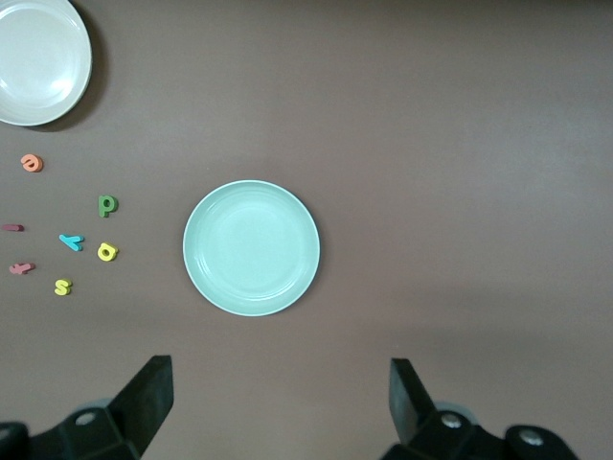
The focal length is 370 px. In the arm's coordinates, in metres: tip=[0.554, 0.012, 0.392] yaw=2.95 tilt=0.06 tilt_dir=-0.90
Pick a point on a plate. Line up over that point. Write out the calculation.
Plate: pixel (250, 239)
Where the gripper would land: (310, 251)
Gap right in the image: about -0.089 m
Gap up in the image: about 0.018 m
Image right, in the arm's axes = (cos(yaw), sin(yaw)) = (cos(2.95), sin(2.95)) = (-0.982, 0.190)
Image up, in the arm's axes = (-sin(yaw), cos(yaw)) = (-0.190, -0.982)
Move = gap right * image right + gap up * image up = -0.089 * (-0.982, 0.190) + 0.018 * (-0.190, -0.982) = (0.084, -0.035) m
Target = tip + move = (0.554, 0.012) + (0.084, -0.035) = (0.638, -0.023) m
Length of the move = sqrt(0.084^2 + (-0.035)^2) = 0.091 m
Lined up before the move (within 0.02 m)? 0.091 >= 0.02, so no
